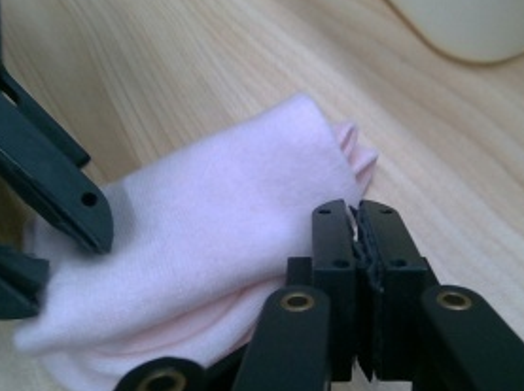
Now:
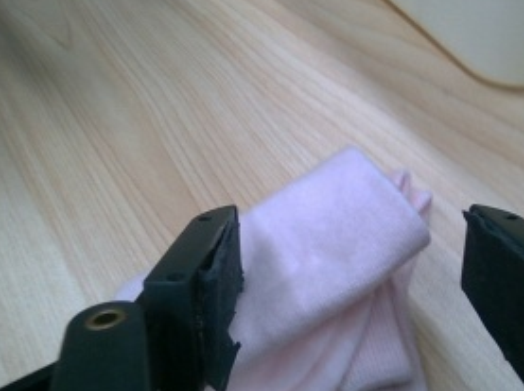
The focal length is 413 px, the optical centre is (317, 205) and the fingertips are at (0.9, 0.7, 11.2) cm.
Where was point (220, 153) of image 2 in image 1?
[161, 92]
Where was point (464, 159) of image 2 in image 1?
[413, 124]
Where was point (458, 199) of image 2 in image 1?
[403, 160]
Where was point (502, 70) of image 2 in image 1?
[458, 42]
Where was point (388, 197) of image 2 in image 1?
[329, 152]
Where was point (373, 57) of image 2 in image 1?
[333, 18]
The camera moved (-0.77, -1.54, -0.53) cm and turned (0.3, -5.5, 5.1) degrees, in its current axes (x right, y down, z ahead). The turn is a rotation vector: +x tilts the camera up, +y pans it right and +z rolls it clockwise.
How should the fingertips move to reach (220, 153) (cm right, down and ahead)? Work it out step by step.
Same point in image 1: (161, 92)
Lens distortion: small
Without the rotation = (161, 92) rotated by (-0.3, 5.5, -5.1) degrees = (196, 110)
Parallax in y = 110 - 153 = -43 px
Pixels from centre = 110 - 205 = -95 px
Depth = (focal length × move down - pixels from centre × move ahead) / parallax = (413 × (-1.54) - (-95) × (-0.53)) / (-43) = (-636.02 - 50.35) / (-43) = -686.37 / (-43) = 16.0 cm
Right of the camera = (x - centre x) × depth / focal length = (220 - 317) × 16.0 / 413 = -3.8 cm
Down from the camera = (y - centre y) × depth / focal length = (153 - 205) × 16.0 / 413 = -2.0 cm
From the fingertips = (right, down, depth) - fingertips = (-3.8, -2.0, 16.0) - (0.9, 0.7, 11.2) = (-4.7, -2.7, 4.8) cm
Would closing now pinch that exact spot? no
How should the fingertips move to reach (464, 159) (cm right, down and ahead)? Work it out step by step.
Same point in image 1: (413, 124)
Lens distortion: small
Without the rotation = (413, 124) rotated by (-0.3, 5.5, -5.1) degrees = (448, 114)
Parallax in y = 114 - 159 = -45 px
Pixels from centre = 114 - 205 = -91 px
Depth = (focal length × move down - pixels from centre × move ahead) / parallax = (413 × (-1.54) - (-91) × (-0.53)) / (-45) = (-636.02 - 48.23) / (-45) = -684.25 / (-45) = 15.2 cm
Right of the camera = (x - centre x) × depth / focal length = (464 - 317) × 15.2 / 413 = 5.4 cm
Down from the camera = (y - centre y) × depth / focal length = (159 - 205) × 15.2 / 413 = -1.7 cm
From the fingertips = (right, down, depth) - fingertips = (5.4, -1.7, 15.2) - (0.9, 0.7, 11.2) = (4.5, -2.4, 4.0) cm
Would closing now pinch that exact spot? no
